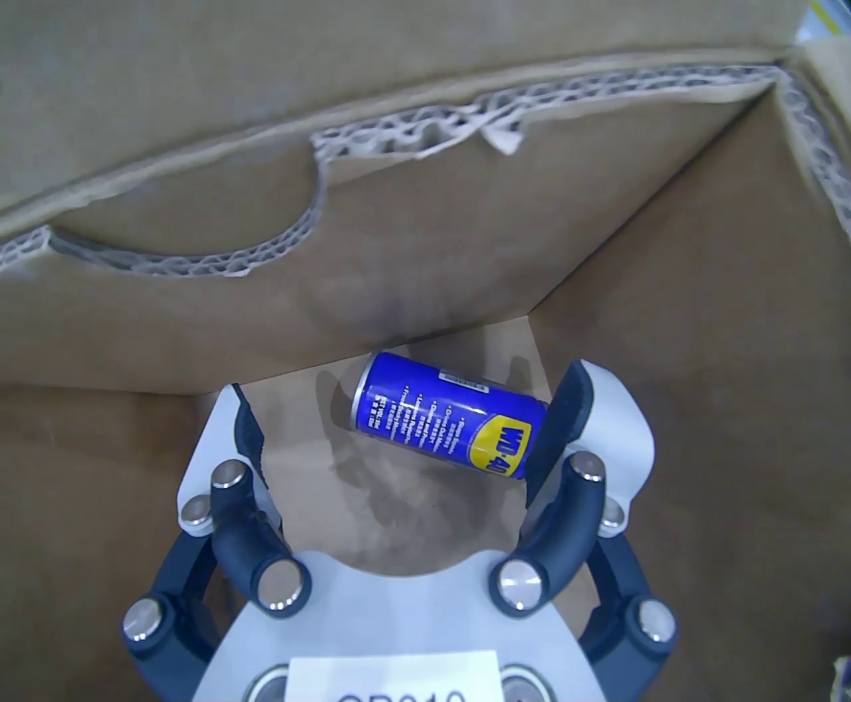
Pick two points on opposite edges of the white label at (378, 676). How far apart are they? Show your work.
Actual span ≈ 3.3 cm
Endpoints: (288, 676), (499, 676)
Span in pixels = 499 − 288 = 211 px
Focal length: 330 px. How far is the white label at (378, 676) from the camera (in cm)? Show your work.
Distance from the camera = focal length × actual span ÷ span in pixels = 330 × 3.3 ÷ 211 = 5.2 cm
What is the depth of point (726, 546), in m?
0.111
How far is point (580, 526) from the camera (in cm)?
6.7
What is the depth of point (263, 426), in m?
0.205
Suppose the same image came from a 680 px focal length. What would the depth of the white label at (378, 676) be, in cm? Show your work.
Distance from the camera = focal length × actual span ÷ span in pixels = 680 × 3.3 ÷ 211 = 10.6 cm
